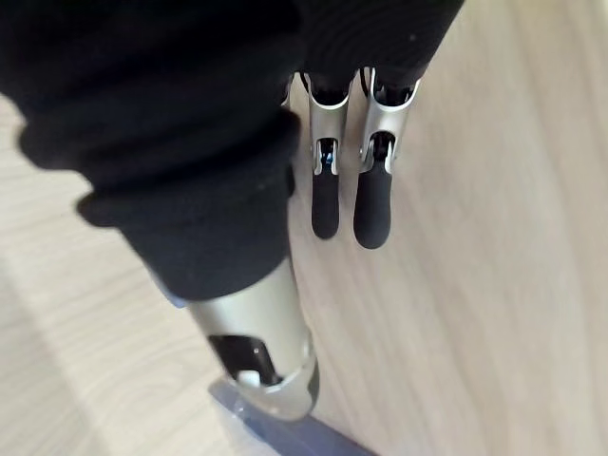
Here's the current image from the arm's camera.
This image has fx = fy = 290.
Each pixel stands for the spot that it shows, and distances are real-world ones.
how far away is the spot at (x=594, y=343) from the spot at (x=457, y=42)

99 millimeters.

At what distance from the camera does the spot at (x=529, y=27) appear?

69 millimeters.

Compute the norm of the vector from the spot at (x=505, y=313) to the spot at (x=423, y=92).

80 millimeters.

